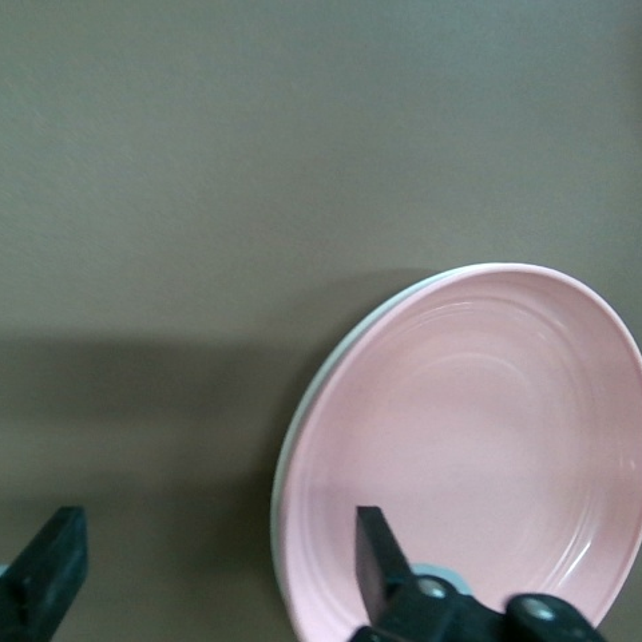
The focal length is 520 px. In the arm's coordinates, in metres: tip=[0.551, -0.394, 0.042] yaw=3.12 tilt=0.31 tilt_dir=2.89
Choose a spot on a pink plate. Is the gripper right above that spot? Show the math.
Pink plate: pixel (482, 411)
Going straight down, the gripper lands at: (190, 460)
Offset right in the picture ≈ 0.134 m
Offset up in the picture ≈ 0.010 m
Picture right, in the arm's axes = (cos(yaw), sin(yaw)) = (cos(3.12), sin(3.12)) = (-1.000, 0.022)
Picture up, in the arm's axes = (-sin(yaw), cos(yaw)) = (-0.022, -1.000)
Move = offset right × picture right + offset up × picture up = 0.134 × (-1.000, 0.022) + 0.010 × (-0.022, -1.000) = (-0.134, -0.007) m
Goal = tip + move = (0.551, -0.394) + (-0.134, -0.007) = (0.417, -0.401) m
Length of the move = √((-0.134)² + (-0.007)²) = 0.134 m
Lined up (within 0.02 m)? 0.134 ≥ 0.02, so no
